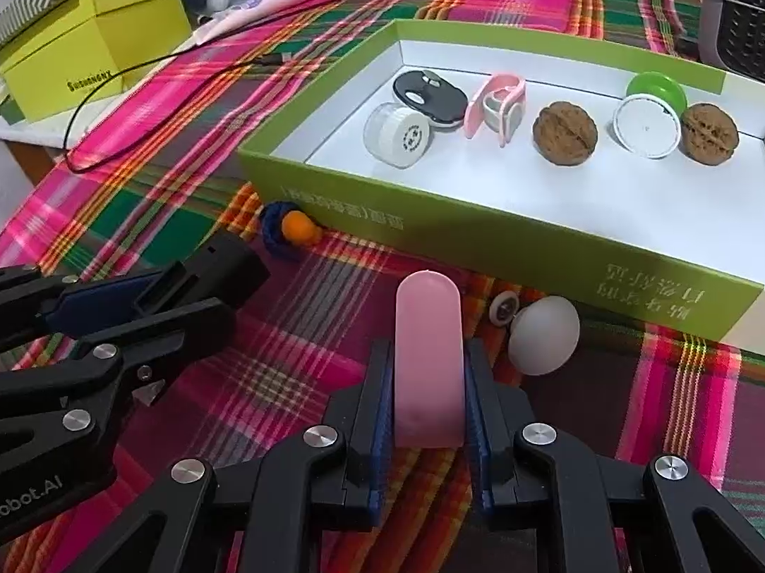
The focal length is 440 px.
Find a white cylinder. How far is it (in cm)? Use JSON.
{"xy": [396, 135], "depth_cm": 18.6}
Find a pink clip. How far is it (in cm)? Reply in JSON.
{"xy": [427, 355], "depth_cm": 10.7}
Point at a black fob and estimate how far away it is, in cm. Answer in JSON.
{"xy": [425, 91], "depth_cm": 21.2}
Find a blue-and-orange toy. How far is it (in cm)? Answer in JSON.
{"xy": [288, 229], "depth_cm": 16.5}
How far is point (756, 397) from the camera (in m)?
0.109
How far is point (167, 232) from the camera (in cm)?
20.3
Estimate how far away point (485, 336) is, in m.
0.143
